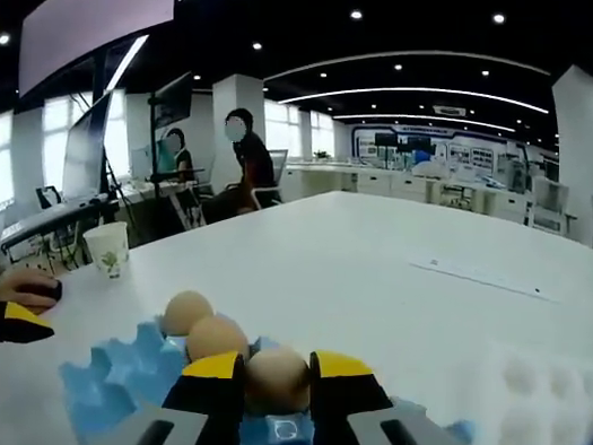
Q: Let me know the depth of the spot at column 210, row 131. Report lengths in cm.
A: approximately 471.5 cm
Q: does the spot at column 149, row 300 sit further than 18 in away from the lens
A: no
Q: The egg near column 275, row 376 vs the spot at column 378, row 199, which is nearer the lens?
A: the egg near column 275, row 376
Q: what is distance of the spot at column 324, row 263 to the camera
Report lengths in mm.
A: approximately 348 mm
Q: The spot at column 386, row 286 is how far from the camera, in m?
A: approximately 0.279 m
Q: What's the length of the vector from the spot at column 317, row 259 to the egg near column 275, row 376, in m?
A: approximately 0.280 m
